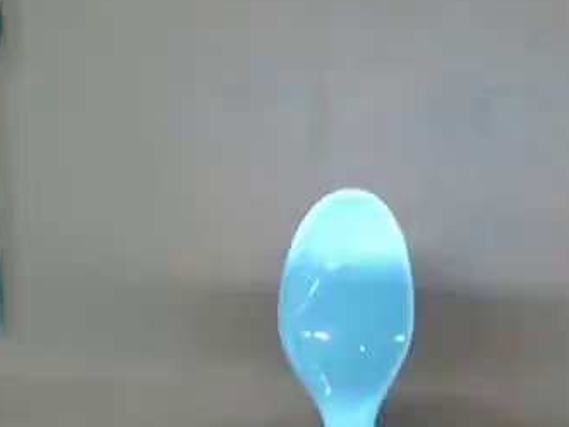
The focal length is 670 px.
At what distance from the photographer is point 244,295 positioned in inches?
10.48

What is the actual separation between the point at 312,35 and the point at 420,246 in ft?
0.301

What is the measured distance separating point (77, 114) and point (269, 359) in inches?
4.81

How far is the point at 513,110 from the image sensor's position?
249 mm

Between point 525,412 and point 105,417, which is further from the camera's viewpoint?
point 105,417

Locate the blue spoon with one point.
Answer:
(348, 309)

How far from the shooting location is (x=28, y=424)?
0.281 metres

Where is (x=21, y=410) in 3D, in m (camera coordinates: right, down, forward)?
(-0.105, 0.080, 0.282)

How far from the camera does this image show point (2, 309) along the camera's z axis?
28.3 cm

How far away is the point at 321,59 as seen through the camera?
10.32 inches

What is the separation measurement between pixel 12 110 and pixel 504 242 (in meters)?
0.200

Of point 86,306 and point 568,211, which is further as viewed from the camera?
point 86,306

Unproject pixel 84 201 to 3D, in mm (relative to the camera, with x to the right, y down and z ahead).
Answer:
(-77, -4, 278)

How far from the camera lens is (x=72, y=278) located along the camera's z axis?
278 millimetres

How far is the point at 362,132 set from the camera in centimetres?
25.9

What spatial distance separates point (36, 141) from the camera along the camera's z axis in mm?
281

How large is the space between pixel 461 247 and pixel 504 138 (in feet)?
0.150
